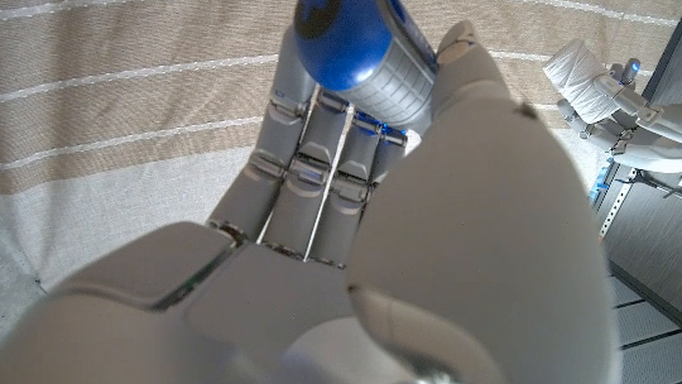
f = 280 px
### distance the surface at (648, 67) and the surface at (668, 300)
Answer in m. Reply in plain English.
The direct distance between the surface at (648, 67) and the surface at (668, 300) works out to 1.66m.

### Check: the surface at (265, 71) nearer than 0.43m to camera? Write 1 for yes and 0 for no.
0

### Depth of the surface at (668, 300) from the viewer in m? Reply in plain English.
The surface at (668, 300) appears at a camera distance of 1.53m.

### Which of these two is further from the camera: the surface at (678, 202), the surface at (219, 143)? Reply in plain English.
Of the surface at (678, 202) and the surface at (219, 143), the more remote from the camera is the surface at (678, 202).

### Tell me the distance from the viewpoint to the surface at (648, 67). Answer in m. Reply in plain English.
The distance from the camera to the surface at (648, 67) comes out to 0.71m.

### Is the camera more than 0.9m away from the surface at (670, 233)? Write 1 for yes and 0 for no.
1

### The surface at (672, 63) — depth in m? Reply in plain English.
Seen from the camera, the surface at (672, 63) lies at a depth of 1.38m.

